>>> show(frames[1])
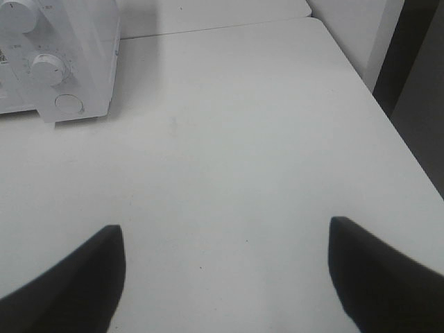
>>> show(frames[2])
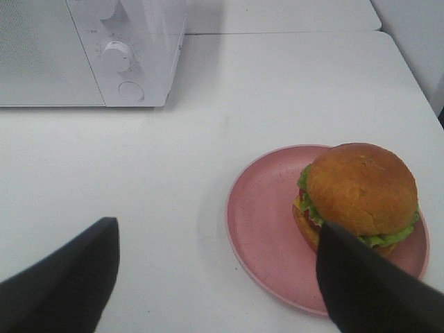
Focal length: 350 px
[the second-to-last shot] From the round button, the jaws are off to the right as seen in the photo.
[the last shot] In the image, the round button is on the left.
